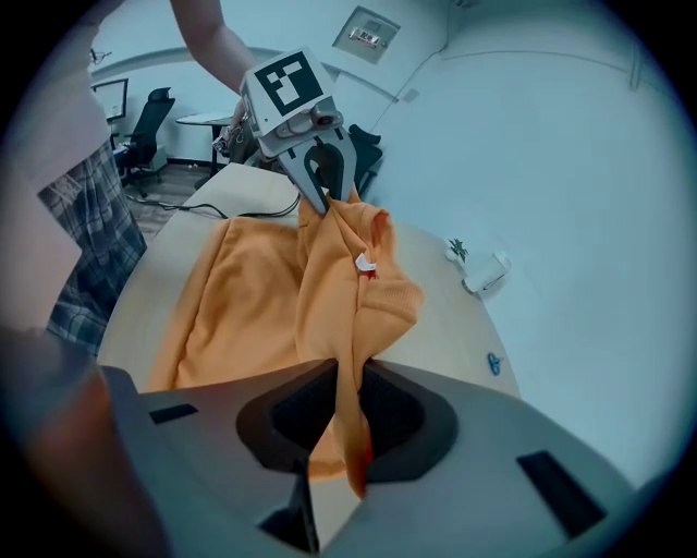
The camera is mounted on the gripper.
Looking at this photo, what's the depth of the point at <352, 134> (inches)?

53.9 in

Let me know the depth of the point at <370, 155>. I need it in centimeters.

141.8 cm

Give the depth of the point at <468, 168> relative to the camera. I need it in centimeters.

67.6 cm

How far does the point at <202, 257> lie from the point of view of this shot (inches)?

7.9 in

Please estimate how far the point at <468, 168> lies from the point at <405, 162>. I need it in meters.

0.635 m

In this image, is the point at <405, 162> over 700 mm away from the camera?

Yes

